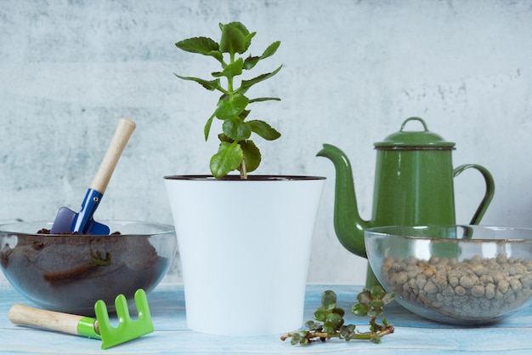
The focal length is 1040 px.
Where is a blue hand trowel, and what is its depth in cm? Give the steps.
Position in the image: (95, 189)
Edges: (72, 231), (131, 121)
Span in the image = √((131 − 72)² + (231 − 121)²) = 125 px
True span ≈ 14.7 cm
Depth = focal length × true span ÷ span in the image = 1040 × 14.7 ÷ 125 = 122.3 cm
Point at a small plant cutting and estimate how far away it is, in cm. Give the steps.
Position in the image: (233, 97)
Edges: (226, 24), (241, 177)
Span in the image = √((241 − 226)² + (177 − 24)²) = 154 px
True span ≈ 16.0 cm
Depth = focal length × true span ÷ span in the image = 1040 × 16.0 ÷ 154 = 108.1 cm
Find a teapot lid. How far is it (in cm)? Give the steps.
Position in the image: (414, 140)
Edges: (375, 143), (454, 143)
Span in the image = 454 − 375 = 79 px
True span ≈ 9.6 cm
Depth = focal length × true span ÷ span in the image = 1040 × 9.6 ÷ 79 = 126.4 cm
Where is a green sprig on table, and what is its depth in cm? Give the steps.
Position in the image: (336, 321)
Edges: (280, 338), (394, 296)
Span in the image = √((394 − 280)² + (338 − 296)²) = 121 px
True span ≈ 12.2 cm
Depth = focal length × true span ÷ span in the image = 1040 × 12.2 ÷ 121 = 104.9 cm
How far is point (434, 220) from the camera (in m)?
1.263
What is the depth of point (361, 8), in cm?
147.5
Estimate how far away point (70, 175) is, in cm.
147.8
